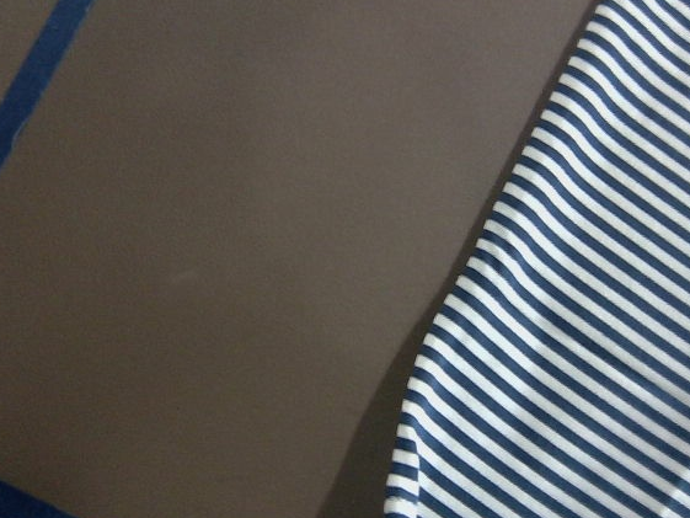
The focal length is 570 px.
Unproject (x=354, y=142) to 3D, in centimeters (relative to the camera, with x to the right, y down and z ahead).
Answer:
(0.3, -3.6, 17.8)

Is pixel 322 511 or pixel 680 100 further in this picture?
pixel 680 100

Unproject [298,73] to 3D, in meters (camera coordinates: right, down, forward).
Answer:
(-0.015, -0.058, 0.179)

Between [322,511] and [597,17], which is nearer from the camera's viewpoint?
[322,511]

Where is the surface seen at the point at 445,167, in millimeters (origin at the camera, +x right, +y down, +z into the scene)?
(31, -28, 177)

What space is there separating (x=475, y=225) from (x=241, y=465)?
100 millimetres

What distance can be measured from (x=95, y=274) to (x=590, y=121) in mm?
161

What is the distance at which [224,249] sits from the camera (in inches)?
6.82

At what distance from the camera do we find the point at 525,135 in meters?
0.180

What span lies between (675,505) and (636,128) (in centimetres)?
11.6

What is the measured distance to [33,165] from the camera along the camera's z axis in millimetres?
175

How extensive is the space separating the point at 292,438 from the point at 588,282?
0.332 feet

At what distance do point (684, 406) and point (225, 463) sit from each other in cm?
13.8

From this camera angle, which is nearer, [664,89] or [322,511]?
[322,511]

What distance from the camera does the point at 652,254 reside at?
17.6 centimetres

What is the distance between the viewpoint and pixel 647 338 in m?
0.173

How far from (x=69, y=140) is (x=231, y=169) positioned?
0.164 feet

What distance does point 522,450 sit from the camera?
16.6cm

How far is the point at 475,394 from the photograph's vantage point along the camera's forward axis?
0.168 meters

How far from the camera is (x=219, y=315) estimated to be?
0.171 m

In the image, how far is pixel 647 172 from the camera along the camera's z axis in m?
0.180
